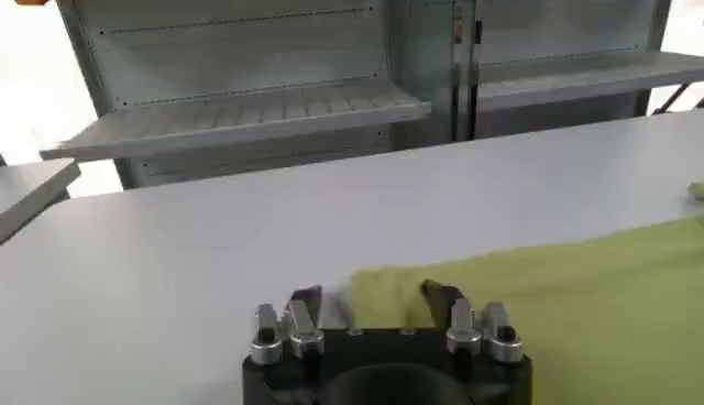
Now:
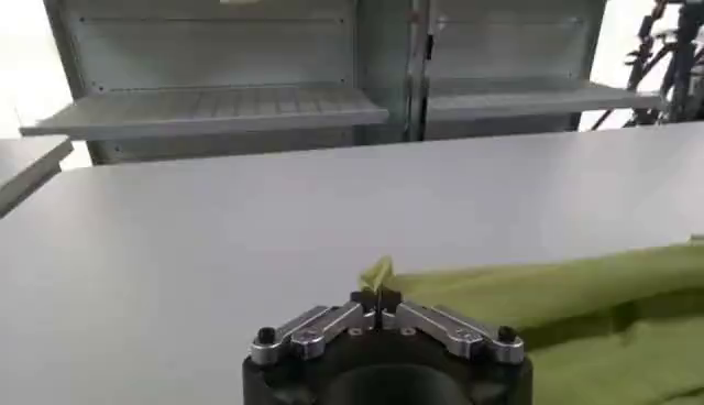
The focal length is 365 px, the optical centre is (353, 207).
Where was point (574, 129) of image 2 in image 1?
[642, 110]
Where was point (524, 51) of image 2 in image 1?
[579, 24]
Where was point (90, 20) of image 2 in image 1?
[110, 33]
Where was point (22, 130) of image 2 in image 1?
[42, 153]
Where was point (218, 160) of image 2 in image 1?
[238, 177]
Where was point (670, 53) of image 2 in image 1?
out of view
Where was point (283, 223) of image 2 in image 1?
[324, 269]
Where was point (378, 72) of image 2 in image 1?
[416, 61]
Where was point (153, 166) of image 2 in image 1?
[162, 191]
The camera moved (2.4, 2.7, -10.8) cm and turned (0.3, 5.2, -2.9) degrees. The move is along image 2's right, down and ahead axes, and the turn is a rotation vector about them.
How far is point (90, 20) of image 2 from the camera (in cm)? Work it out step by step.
Match in image 1: (110, 33)
Lens distortion: small
Without the rotation = (110, 33) rotated by (-0.3, -5.2, 2.9) degrees = (70, 10)
Parallax in x = 70 − 90 = -20 px
Pixels from centre = 70 − 353 = -283 px
Depth = (focal length × move right − pixels from centre × move ahead) ÷ parallax = (365 × 2.4 − (-283) × (-10.8)) ÷ (-20) = (876 − 3056.4) ÷ (-20) = -2180.4 ÷ (-20) = 109.0 cm
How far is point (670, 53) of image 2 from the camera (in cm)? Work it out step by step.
Match in image 1: out of view, so can't triangulate
Depth ≈ 143.1 cm
